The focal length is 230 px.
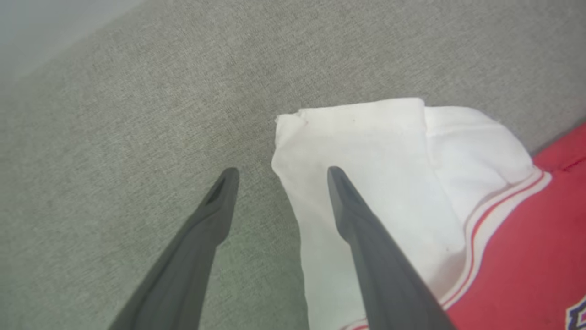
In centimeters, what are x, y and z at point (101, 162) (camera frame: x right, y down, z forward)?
(-12.2, 0.4, 14.0)

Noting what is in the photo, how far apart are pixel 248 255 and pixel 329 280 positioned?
49 millimetres

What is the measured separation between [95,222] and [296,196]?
12.6 centimetres

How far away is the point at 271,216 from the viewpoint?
13.3cm

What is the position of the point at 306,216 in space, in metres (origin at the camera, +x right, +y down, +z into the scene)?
(0.008, 0.035, 0.134)

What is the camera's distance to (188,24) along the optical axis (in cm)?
15.6

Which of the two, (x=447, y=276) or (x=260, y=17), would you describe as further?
(x=260, y=17)

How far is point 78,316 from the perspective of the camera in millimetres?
126

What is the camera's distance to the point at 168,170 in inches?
5.43

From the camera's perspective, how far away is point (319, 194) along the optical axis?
5.26 inches

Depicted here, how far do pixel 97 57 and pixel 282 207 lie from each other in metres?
0.170

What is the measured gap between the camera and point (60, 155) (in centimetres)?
14.2

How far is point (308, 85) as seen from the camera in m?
0.145

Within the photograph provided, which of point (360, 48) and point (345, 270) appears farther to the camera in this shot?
point (360, 48)

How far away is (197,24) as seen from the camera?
156 millimetres

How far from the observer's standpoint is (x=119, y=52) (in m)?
0.155

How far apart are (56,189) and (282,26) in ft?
0.604

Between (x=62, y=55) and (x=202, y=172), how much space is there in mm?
145

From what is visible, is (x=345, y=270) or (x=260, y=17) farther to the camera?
(x=260, y=17)

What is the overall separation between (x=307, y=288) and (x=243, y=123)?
105 millimetres

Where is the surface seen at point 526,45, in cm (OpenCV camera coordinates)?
(16.5, -7.8, 14.9)
